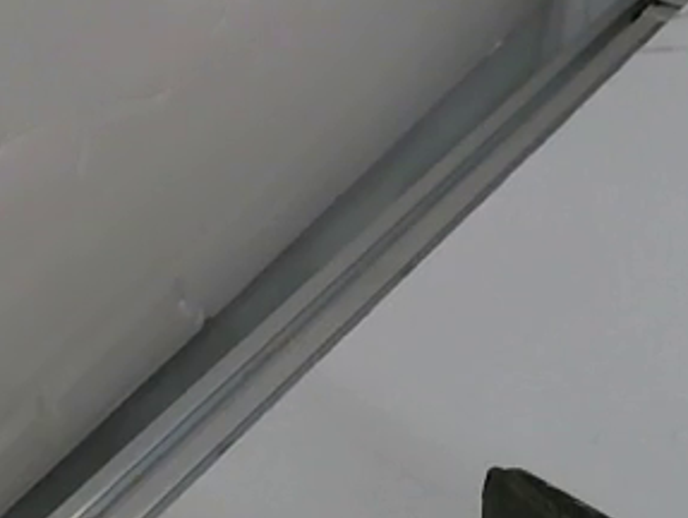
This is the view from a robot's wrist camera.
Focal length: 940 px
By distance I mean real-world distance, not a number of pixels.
How much distance lies between the spot at pixel <209, 346> and the spot at pixel <308, 209>, point to point?
approx. 9.6 cm
Could you estimate how far the spot at pixel <590, 492> is from the camera?
approx. 32.0 cm
Do you think the spot at pixel <279, 123> or the spot at pixel <382, 512> is closer to the camera?
the spot at pixel <382, 512>
What's the camera depth reading for the spot at pixel <308, 209>?
approx. 49.8 cm
What is the Euclidean distance between the spot at pixel <382, 512> and the spot at pixel <305, 274>?
approx. 17.7 cm
Please report the distance between the lens and the spot at pixel <305, 274>.
approx. 47.3 cm
Compared with the spot at pixel <207, 449>, is the spot at pixel <209, 346> farther from the camera? Return a boolean.
true
